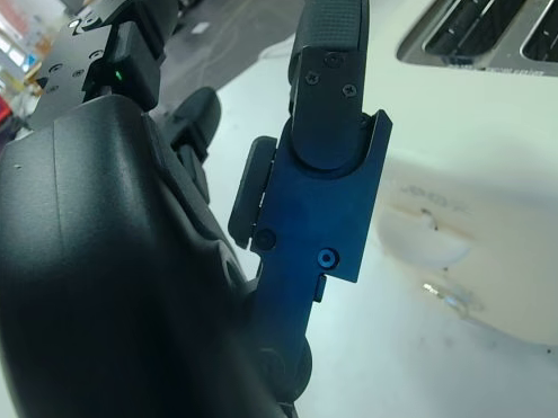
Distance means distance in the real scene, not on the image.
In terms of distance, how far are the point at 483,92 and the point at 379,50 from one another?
56mm

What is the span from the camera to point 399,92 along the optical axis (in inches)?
5.68

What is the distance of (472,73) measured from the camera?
133 mm

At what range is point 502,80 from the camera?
0.411 ft

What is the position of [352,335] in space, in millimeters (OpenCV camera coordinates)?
(52, 91, 256)

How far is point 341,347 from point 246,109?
345 mm

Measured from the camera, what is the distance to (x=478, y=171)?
11.5 cm

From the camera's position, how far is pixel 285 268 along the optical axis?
8.5 cm

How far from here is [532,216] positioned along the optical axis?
0.11m

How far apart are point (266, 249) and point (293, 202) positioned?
14 millimetres

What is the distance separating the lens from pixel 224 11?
8.767ft

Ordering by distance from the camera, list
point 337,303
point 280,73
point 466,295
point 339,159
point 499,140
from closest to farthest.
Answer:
point 339,159, point 499,140, point 466,295, point 337,303, point 280,73

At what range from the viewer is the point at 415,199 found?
0.475 feet

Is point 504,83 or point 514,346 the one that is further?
point 514,346

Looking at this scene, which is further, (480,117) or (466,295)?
(466,295)

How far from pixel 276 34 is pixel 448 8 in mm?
2111

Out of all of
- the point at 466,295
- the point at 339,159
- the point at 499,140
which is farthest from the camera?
the point at 466,295

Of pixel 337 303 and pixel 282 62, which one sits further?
pixel 282 62

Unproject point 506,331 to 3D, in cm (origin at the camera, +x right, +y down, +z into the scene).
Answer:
(12.6, 6.8, 20.3)

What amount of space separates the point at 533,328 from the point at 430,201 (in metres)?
0.10

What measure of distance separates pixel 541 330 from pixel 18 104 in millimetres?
1517

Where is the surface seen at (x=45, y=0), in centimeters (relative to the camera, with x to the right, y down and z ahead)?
(-229.5, -205.2, 295.7)

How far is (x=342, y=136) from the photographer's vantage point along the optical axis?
8.5 cm
